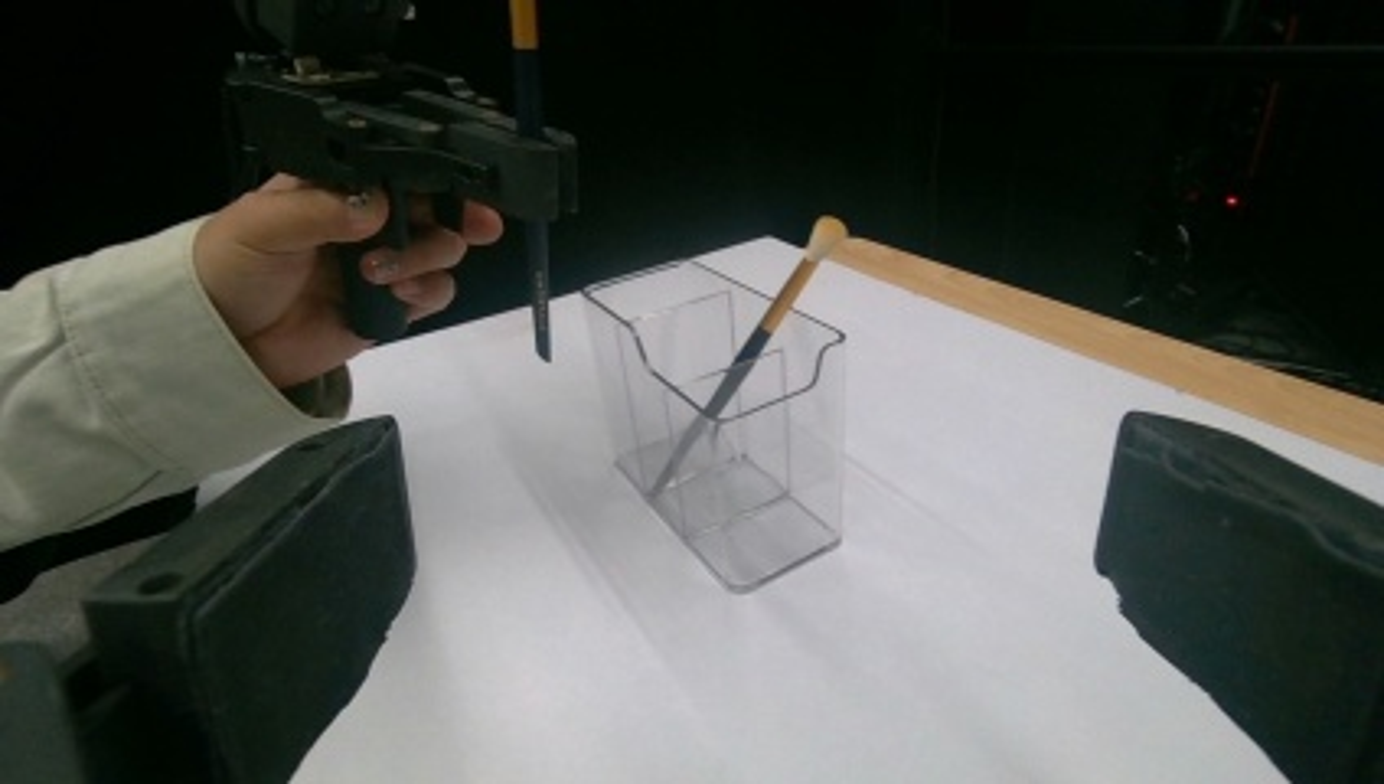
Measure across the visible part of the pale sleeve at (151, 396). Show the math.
Actual size ≈ 10.2 cm
Edge pixels: (100, 254), (184, 487)
Size in the image = √((184 − 100)² + (487 − 254)²) = 248 px
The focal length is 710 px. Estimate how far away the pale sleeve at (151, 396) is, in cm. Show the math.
Depth = focal length × actual size ÷ size in the image = 710 × 10.2 ÷ 248 = 29.2 cm
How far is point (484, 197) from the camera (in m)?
0.23
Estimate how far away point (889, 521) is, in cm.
32.8
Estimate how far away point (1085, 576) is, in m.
0.29
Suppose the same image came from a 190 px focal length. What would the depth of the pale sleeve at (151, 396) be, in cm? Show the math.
Depth = focal length × actual size ÷ size in the image = 190 × 10.2 ÷ 248 = 7.8 cm
